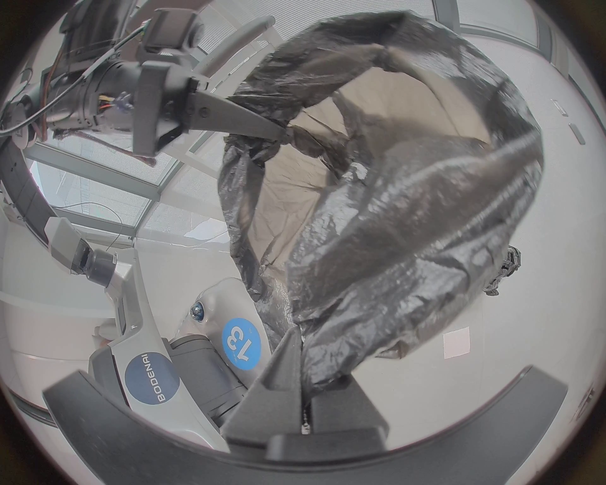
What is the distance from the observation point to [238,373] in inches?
9.70

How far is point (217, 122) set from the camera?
0.077m

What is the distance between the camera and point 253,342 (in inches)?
10.01

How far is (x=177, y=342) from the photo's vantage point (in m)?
0.234

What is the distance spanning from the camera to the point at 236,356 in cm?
25.6

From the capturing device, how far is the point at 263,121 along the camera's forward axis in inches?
3.56

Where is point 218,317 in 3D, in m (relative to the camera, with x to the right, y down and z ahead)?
(-0.175, 0.153, 0.300)

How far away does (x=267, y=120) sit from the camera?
91 mm

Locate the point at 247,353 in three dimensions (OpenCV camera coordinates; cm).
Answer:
(-9.8, 19.4, 25.0)

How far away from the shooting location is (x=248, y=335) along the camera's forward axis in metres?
0.261

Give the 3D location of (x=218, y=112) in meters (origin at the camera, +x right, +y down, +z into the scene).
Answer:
(-0.049, -0.077, 0.073)

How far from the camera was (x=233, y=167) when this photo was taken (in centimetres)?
10.9
